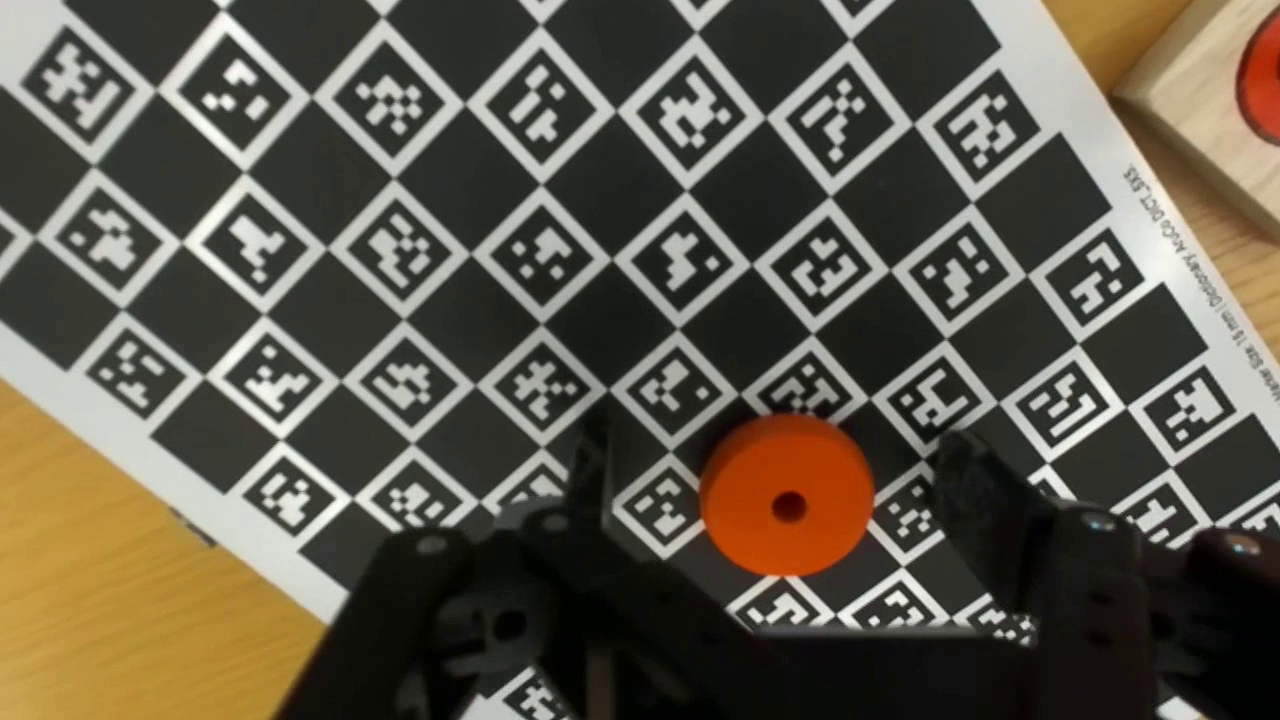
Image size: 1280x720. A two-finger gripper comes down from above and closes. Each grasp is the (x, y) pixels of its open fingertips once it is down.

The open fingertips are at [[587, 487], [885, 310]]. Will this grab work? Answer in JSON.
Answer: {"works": false, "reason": "slips"}

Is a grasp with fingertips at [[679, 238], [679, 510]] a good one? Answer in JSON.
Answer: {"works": false, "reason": "slips"}

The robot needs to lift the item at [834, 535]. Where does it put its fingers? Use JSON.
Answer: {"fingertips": [[657, 528], [910, 438]]}

